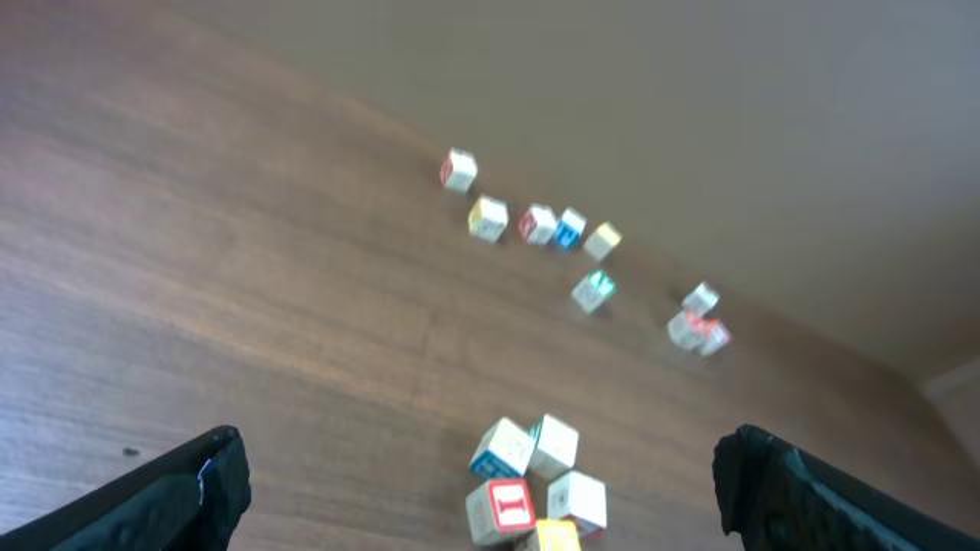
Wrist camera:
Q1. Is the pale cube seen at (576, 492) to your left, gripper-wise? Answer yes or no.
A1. No.

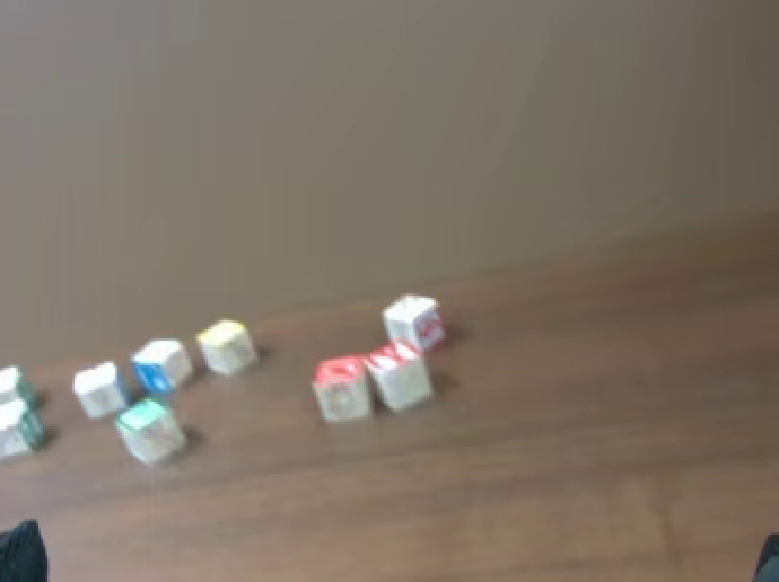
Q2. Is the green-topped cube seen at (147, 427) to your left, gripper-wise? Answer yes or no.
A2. Yes.

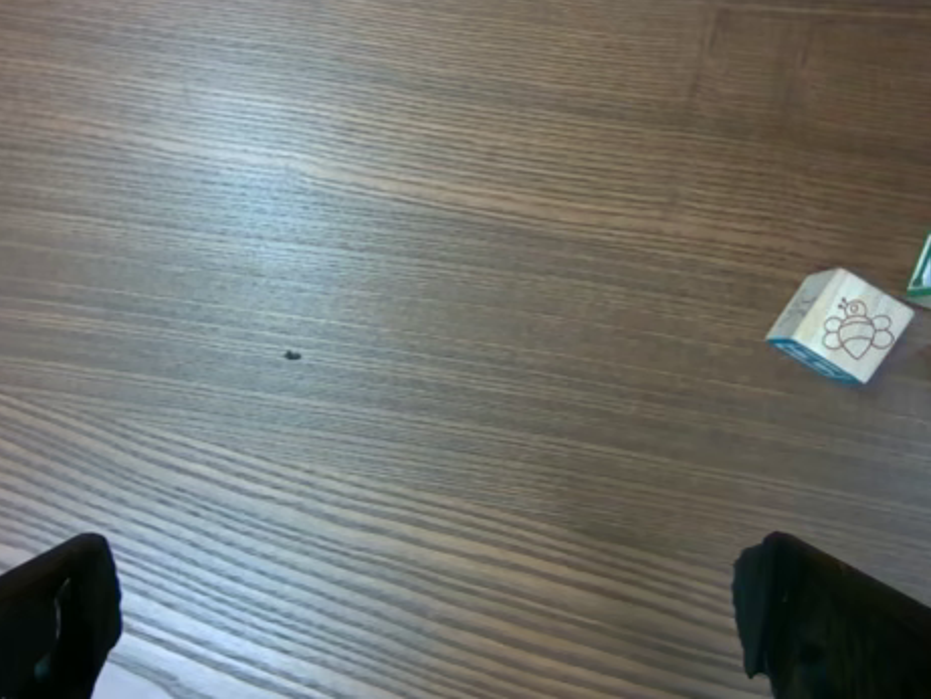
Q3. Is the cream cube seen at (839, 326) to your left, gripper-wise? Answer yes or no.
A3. No.

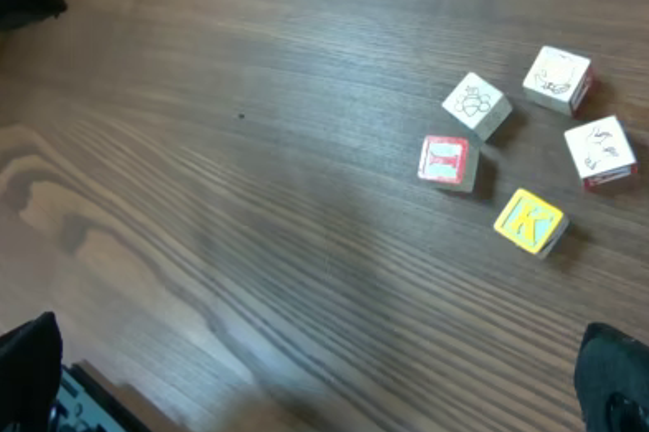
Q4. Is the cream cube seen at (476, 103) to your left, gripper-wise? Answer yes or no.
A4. No.

